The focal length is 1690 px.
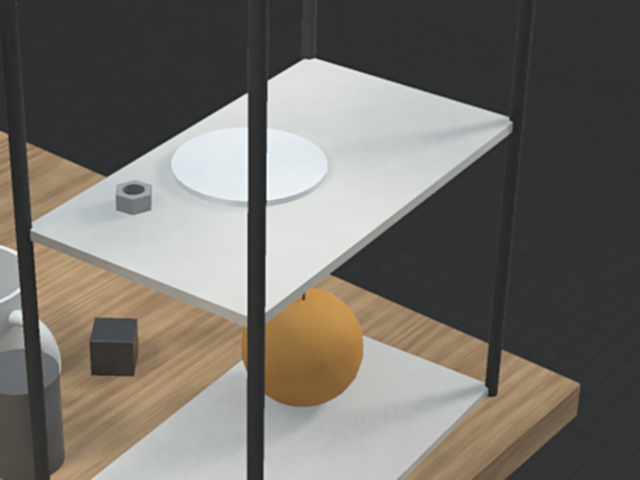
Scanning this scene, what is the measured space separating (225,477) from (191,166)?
0.676ft

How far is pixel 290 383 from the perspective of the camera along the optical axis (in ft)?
3.52

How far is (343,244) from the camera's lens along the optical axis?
90.3cm

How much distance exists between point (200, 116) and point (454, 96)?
525 millimetres

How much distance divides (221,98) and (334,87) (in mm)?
2379

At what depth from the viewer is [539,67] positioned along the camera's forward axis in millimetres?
3597

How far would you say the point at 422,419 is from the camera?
110.4 centimetres

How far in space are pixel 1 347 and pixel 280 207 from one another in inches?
9.96

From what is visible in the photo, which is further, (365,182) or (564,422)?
(564,422)

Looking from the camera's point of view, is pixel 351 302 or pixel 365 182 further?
pixel 351 302

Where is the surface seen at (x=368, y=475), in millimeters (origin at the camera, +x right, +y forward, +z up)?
(30, 1052, -146)

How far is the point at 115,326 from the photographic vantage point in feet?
3.76

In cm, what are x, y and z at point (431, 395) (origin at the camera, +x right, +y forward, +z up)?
(7.4, 112.7, -10.3)

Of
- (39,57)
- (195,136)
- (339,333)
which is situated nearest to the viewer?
(195,136)

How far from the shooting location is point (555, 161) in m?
3.23

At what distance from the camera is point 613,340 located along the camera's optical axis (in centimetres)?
271.1

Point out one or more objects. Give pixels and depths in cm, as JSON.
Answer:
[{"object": "nut", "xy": [133, 197], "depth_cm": 92.1}]

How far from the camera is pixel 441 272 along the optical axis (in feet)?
9.44
